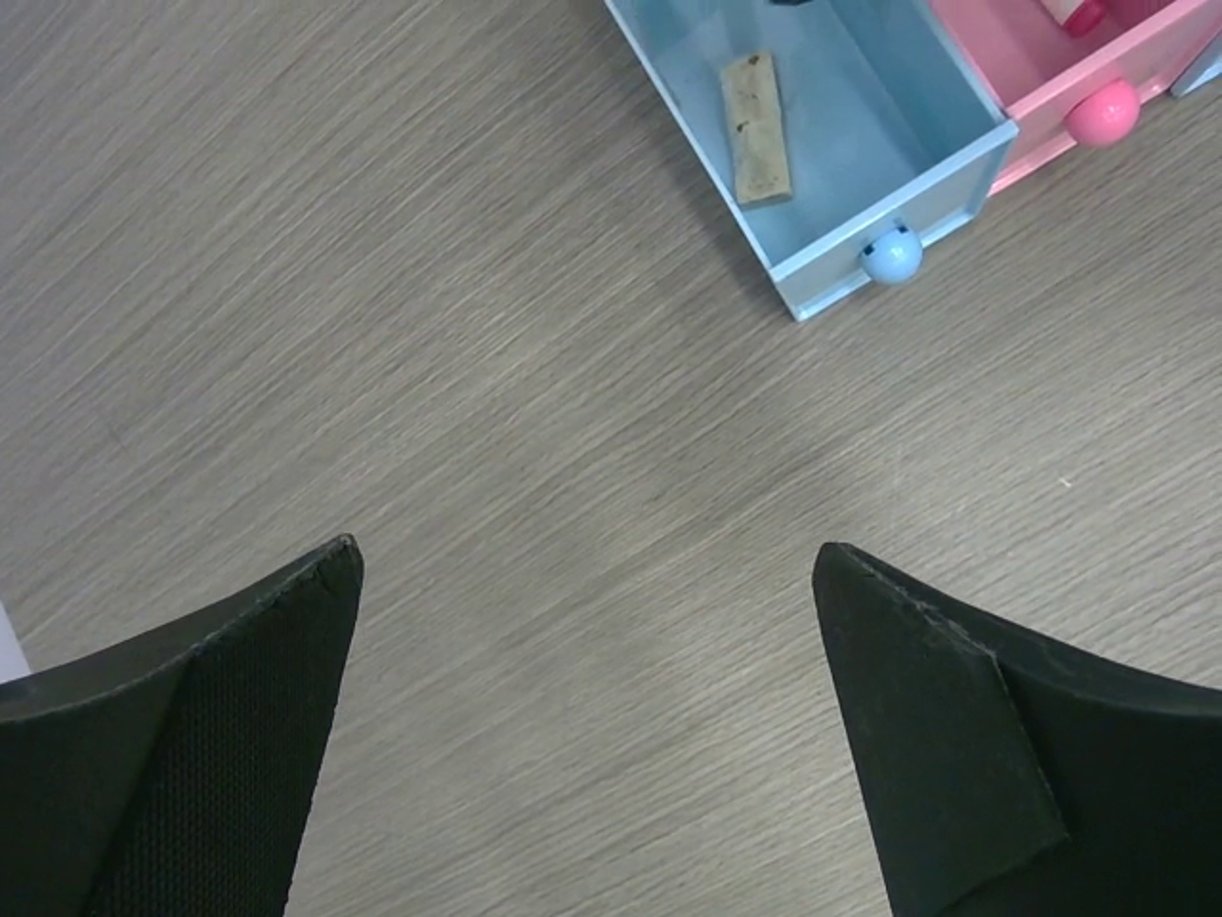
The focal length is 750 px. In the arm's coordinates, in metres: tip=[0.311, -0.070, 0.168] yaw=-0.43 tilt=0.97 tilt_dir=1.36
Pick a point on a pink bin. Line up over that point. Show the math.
Pink bin: at (1072, 90)
Where the gripper would land: (716, 529)
Offset right in the picture ≈ 0.110 m
Offset up in the picture ≈ 0.122 m
Picture right, in the arm's axes = (cos(yaw), sin(yaw)) = (cos(-0.43), sin(-0.43)) = (0.909, -0.417)
Picture up, in the arm's axes = (-sin(yaw), cos(yaw)) = (0.417, 0.909)
Move = offset right × picture right + offset up × picture up = 0.110 × (0.909, -0.417) + 0.122 × (0.417, 0.909) = (0.151, 0.065) m
New position = tip + move = (0.311, -0.070) + (0.151, 0.065) = (0.462, -0.005) m
Distance to move = √(0.151² + 0.065²) = 0.164 m
Lined up already (within 0.02 m)? 0.164 ≥ 0.02, so no
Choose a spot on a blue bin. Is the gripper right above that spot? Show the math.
Blue bin: at (898, 138)
Where the gripper would land: (716, 529)
Offset right in the picture ≈ 0.071 m
Offset up in the picture ≈ 0.145 m
Picture right, in the arm's axes = (cos(yaw), sin(yaw)) = (cos(-0.43), sin(-0.43)) = (0.909, -0.417)
Picture up, in the arm's axes = (-sin(yaw), cos(yaw)) = (0.417, 0.909)
Move = offset right × picture right + offset up × picture up = 0.071 × (0.909, -0.417) + 0.145 × (0.417, 0.909) = (0.125, 0.102) m
New position = tip + move = (0.311, -0.070) + (0.125, 0.102) = (0.436, 0.032) m
Distance to move = √(0.125² + 0.102²) = 0.161 m
Lined up (within 0.02 m)? 0.161 ≥ 0.02, so no
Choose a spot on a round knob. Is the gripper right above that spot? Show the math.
Round knob: at (1104, 115)
Where the gripper would land: (716, 529)
Offset right in the picture ≈ 0.125 m
Offset up in the picture ≈ 0.125 m
Picture right, in the arm's axes = (cos(yaw), sin(yaw)) = (cos(-0.43), sin(-0.43)) = (0.909, -0.417)
Picture up, in the arm's axes = (-sin(yaw), cos(yaw)) = (0.417, 0.909)
Move = offset right × picture right + offset up × picture up = 0.125 × (0.909, -0.417) + 0.125 × (0.417, 0.909) = (0.166, 0.062) m
New position = tip + move = (0.311, -0.070) + (0.166, 0.062) = (0.477, -0.008) m
Distance to move = √(0.166² + 0.062²) = 0.177 m
Lined up (within 0.02 m)? 0.177 ≥ 0.02, so no
